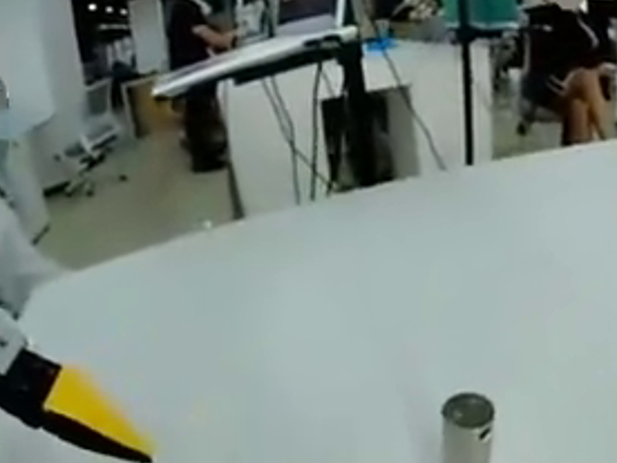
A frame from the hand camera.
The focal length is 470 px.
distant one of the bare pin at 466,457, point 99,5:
Point 99,5
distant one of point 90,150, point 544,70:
Point 90,150
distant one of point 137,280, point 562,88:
Point 562,88
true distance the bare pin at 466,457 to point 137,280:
367 mm
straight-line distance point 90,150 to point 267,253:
3796 mm
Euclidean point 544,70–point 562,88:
163 mm
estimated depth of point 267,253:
438 mm
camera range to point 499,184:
489 mm
